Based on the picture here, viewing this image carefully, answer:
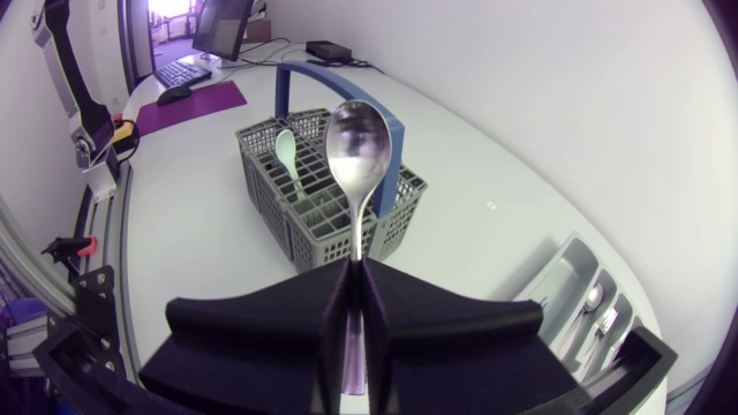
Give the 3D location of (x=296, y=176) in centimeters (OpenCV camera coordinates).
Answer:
(-6.4, -1.8, 27.0)

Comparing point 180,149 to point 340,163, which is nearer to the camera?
point 340,163

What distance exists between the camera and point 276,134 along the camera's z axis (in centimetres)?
33.5

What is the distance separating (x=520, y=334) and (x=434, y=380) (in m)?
0.021

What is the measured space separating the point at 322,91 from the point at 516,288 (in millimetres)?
714

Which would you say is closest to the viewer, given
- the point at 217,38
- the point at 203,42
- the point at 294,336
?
the point at 294,336

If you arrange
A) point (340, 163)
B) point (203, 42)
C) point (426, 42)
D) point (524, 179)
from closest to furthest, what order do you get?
point (340, 163), point (524, 179), point (426, 42), point (203, 42)

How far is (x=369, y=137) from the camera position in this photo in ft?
0.347

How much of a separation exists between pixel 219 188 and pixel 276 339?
43.1 centimetres

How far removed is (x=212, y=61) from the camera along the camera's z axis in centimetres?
97.6

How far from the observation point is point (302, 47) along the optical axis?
1216 millimetres

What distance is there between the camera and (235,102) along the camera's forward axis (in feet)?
2.137

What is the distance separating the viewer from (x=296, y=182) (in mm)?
264

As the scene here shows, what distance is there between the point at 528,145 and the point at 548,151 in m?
0.061

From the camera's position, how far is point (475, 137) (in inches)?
26.19

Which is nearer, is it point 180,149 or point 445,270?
point 445,270

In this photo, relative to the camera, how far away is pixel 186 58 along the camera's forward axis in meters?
1.029

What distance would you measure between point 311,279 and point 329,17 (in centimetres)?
144.0

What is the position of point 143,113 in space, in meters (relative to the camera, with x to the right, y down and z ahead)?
(-0.670, -0.252, 0.585)

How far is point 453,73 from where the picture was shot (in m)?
0.720

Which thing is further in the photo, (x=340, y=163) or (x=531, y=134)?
(x=531, y=134)

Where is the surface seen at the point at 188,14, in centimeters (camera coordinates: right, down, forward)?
(-324.8, -344.1, 332.3)

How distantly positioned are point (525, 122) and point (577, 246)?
1.227ft
